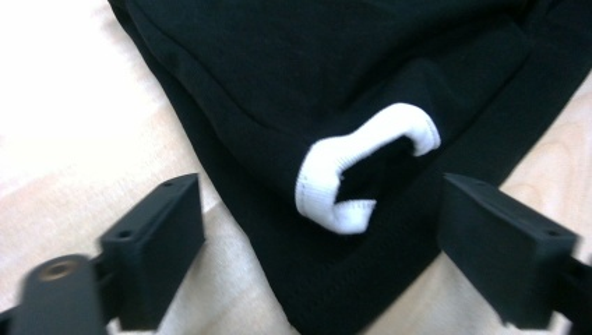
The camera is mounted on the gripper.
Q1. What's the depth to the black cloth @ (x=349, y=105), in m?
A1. 0.105

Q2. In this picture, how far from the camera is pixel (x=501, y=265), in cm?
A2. 6.5

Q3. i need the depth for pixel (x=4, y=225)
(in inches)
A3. 4.3

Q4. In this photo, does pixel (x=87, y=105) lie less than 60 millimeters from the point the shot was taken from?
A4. No.

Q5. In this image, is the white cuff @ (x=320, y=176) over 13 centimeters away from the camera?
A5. No.

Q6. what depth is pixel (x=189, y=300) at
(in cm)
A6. 9.9

